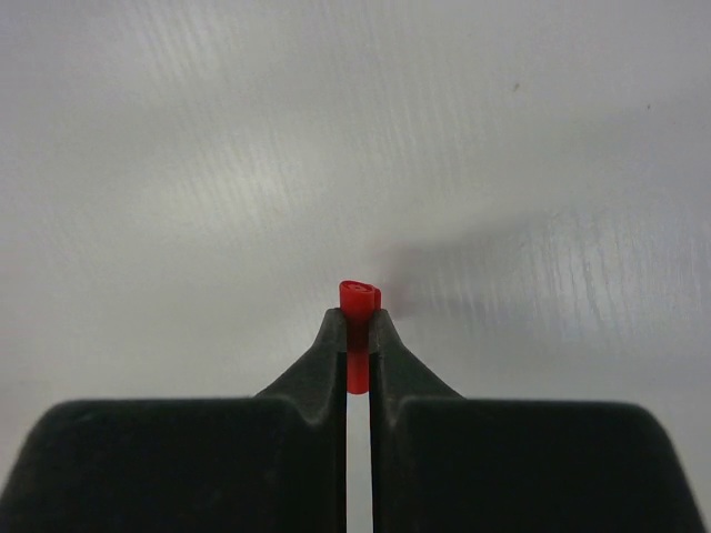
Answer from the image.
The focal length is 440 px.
Which sits closer to the camera, pixel (193, 243) or the small red cap seen at (359, 298), in this frame?
The small red cap seen at (359, 298).

Which sits closer to the camera, pixel (24, 137) or pixel (23, 291), in this frame?
Pixel (24, 137).

Which sits closer to the camera, pixel (504, 28) or pixel (316, 154), in this frame?
Pixel (504, 28).

Which sits closer to the camera, pixel (332, 409) or pixel (136, 271), in this frame?
Pixel (332, 409).

Judging from the image, how far is pixel (504, 28) from the small red cap seen at (359, 298)? Roughly is fine.
0.10 m.

